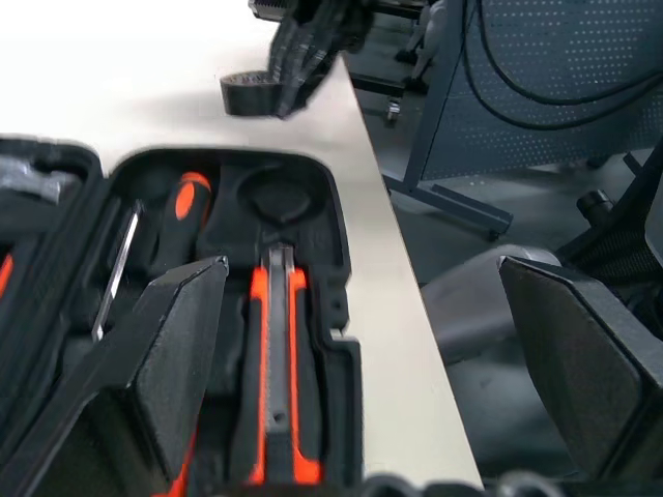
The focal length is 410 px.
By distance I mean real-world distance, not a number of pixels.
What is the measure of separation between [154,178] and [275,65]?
0.108m

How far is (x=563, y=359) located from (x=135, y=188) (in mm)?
251

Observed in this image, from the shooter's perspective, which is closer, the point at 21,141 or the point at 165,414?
the point at 165,414

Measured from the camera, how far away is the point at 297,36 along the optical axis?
252 millimetres

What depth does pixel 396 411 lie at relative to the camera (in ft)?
0.628

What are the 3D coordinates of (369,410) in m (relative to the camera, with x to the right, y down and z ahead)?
(0.017, 0.076, 0.191)

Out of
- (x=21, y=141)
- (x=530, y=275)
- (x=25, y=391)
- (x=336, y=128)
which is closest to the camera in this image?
(x=530, y=275)

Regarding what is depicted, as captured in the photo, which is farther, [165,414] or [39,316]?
[39,316]

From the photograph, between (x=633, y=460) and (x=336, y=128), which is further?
(x=336, y=128)

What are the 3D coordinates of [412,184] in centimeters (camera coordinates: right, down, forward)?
(24.5, -19.6, 126.0)

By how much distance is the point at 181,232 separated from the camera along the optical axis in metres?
0.226

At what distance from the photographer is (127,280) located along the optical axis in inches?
8.30

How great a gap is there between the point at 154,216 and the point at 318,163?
0.348 ft

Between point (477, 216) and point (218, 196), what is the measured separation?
1.099m

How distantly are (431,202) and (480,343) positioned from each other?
2.912ft

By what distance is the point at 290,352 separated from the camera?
19.0 centimetres

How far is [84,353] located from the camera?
0.173 meters

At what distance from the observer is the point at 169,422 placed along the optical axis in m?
0.068

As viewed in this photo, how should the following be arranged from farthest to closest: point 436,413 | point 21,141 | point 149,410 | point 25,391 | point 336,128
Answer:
point 336,128 > point 21,141 > point 436,413 > point 25,391 > point 149,410

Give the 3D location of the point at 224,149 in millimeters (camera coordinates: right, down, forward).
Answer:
(-71, -65, 268)

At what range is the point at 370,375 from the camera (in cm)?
20.2

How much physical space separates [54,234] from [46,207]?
1.13 inches

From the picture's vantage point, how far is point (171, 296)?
74 millimetres
